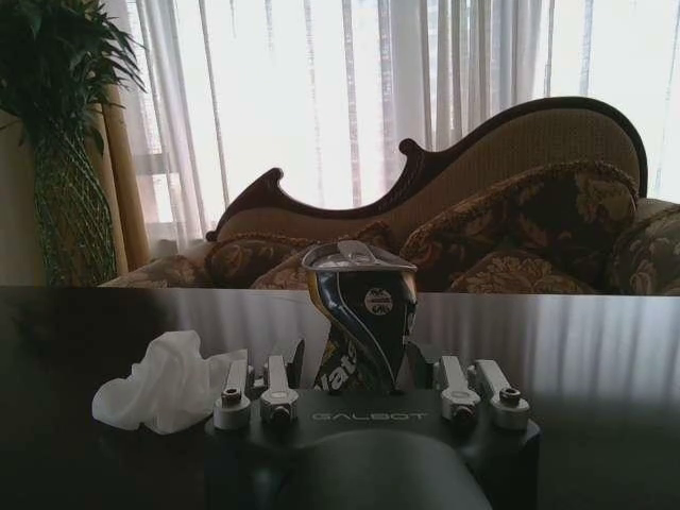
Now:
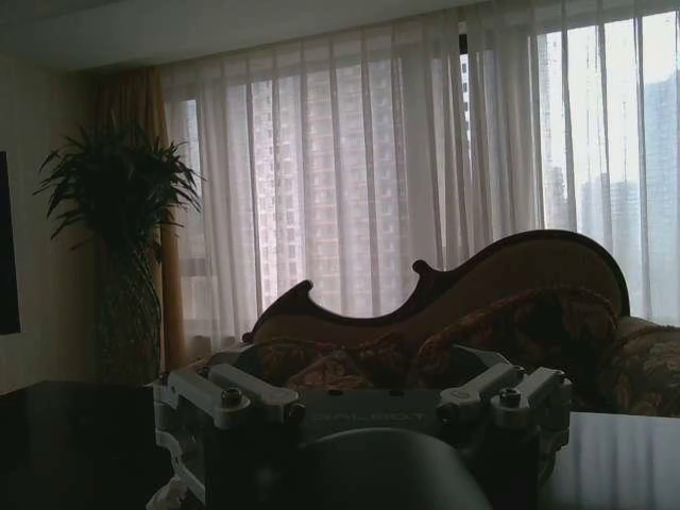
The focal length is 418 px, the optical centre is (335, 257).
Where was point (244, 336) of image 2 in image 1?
[208, 234]
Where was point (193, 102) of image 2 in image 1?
out of view
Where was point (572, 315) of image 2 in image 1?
[587, 194]
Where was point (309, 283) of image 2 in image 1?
[279, 171]
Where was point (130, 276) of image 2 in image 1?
[65, 170]
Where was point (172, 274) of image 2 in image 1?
[125, 170]
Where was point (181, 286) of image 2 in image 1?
[137, 184]
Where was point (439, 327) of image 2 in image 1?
[429, 216]
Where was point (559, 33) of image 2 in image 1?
out of view
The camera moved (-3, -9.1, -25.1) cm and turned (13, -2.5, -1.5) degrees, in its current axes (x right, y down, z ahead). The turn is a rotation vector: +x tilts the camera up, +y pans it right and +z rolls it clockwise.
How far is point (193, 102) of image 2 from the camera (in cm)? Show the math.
Same point in image 1: out of view, so can't triangulate
Estimated depth ≈ 282.0 cm
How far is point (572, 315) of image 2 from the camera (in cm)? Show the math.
Same point in image 1: (587, 194)
Lens distortion: small
Without the rotation = (587, 194) rotated by (-13, 2.5, 1.5) degrees = (611, 296)
Shift in x = 611 - 572 = 39 px
Pixels from centre = 611 - 335 = 276 px
Depth = (focal length × move right - pixels from centre × move ahead) / shift = (418 × (-3) - 276 × (-25.1)) / 39 = (-1254 - (-6927.6)) / 39 = 5673.6 / 39 = 145.5 cm
